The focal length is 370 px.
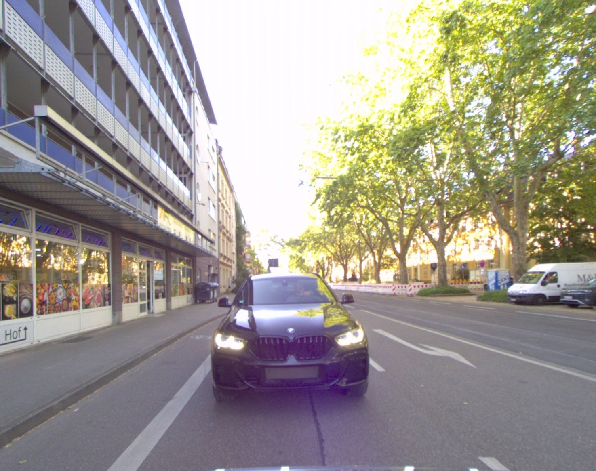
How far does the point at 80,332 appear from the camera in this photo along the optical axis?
936 cm

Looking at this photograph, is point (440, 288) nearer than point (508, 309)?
No

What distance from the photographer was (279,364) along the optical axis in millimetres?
3881

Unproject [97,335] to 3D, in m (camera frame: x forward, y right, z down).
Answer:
(10.06, -5.76, 2.87)

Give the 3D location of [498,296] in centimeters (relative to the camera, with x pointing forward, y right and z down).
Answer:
(2374, 1284, 396)

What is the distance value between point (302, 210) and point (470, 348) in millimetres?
65815

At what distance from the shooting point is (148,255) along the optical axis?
52.7 feet

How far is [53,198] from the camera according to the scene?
7.01 metres

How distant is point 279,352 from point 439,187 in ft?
99.9

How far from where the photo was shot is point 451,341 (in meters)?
9.36

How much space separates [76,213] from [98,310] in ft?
9.51

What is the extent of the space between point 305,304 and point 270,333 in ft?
5.70

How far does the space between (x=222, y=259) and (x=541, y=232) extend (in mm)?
30614

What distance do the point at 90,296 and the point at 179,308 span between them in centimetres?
997

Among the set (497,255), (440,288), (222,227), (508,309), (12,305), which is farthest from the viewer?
(497,255)

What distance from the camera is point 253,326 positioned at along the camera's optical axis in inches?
178

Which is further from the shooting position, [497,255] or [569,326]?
[497,255]

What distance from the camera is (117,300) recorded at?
11638mm

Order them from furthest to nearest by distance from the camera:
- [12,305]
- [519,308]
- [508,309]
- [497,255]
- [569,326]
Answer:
[497,255], [519,308], [508,309], [569,326], [12,305]

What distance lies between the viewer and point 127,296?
12.8m

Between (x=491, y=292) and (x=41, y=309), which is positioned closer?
(x=41, y=309)

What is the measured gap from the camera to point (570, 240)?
3126cm

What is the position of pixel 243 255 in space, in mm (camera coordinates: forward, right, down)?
(64931, -9839, 3694)
